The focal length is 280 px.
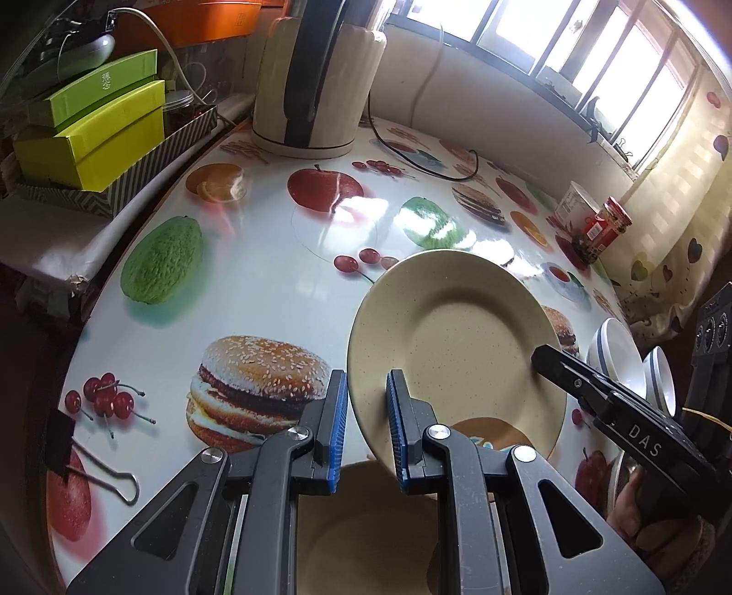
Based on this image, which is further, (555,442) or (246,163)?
(246,163)

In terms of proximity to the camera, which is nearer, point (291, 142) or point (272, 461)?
point (272, 461)

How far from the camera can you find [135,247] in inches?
7.11

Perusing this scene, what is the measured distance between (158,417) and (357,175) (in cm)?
31.4

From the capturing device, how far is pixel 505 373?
152 mm

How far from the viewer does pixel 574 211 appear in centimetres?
42.2

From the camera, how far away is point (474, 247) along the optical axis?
303mm

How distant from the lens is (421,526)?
0.457 feet

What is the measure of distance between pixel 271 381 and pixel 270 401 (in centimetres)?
1.4

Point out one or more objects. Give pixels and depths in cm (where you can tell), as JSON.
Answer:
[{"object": "fruit-and-burger tablecloth", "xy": [256, 274], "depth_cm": 20.4}, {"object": "beige plate", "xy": [457, 347], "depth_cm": 15.0}, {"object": "binder clip", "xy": [92, 462]}, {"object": "cream kettle", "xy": [316, 77], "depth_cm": 17.8}]

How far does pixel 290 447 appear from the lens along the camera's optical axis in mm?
71

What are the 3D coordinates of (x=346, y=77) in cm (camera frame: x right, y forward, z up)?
(-1.9, 22.8, 24.8)

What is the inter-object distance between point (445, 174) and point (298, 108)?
0.867 feet

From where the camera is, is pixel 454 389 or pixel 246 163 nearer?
pixel 454 389

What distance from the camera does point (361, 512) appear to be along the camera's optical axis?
0.135 metres

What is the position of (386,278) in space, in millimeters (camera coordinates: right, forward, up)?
(11, 143, 15)

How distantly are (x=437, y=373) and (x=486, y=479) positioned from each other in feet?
0.264

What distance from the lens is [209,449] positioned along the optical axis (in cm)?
6.5
